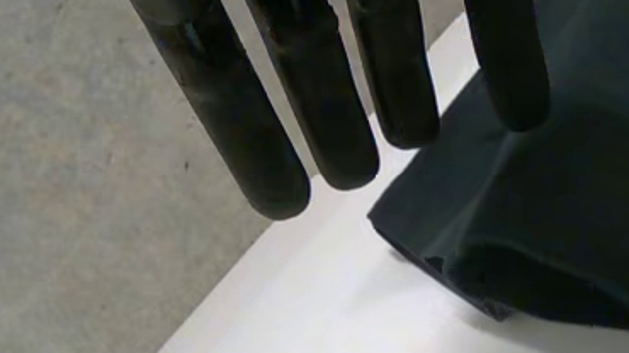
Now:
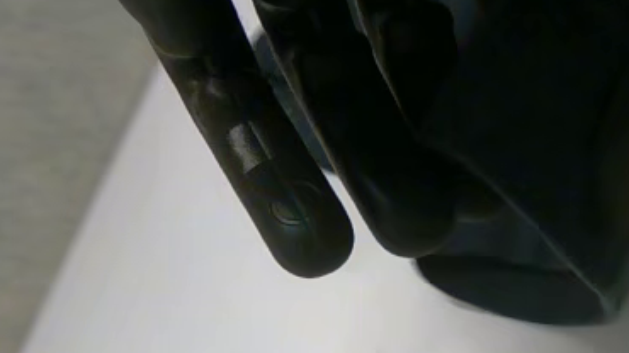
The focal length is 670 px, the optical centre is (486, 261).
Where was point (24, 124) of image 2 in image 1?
[170, 197]
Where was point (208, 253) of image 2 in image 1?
out of view
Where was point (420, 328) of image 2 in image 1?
out of view
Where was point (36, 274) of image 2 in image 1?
out of view
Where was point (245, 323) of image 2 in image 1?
out of view
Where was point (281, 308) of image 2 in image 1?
out of view
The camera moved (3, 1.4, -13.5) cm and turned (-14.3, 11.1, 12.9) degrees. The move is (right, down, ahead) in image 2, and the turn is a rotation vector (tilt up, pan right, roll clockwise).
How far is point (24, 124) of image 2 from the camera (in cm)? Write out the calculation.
Same point in image 1: (170, 197)
Lens distortion: small
With the camera's turn undone = (170, 197) rotated by (14.3, -11.1, -12.9) degrees = (-55, 105)
Parallax in x = -55 - 24 = -79 px
Pixels from centre = -55 - 486 = -541 px
Depth = (focal length · move right - pixels from centre · move ahead) / parallax = (670 · 3 - (-541) · (-13.5)) / (-79) = (2010 - 7303.5) / (-79) = -5293.5 / (-79) = 67.0 cm
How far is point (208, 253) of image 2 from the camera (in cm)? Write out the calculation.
Same point in image 1: out of view, so can't triangulate
Depth by eye ≈ 49.8 cm
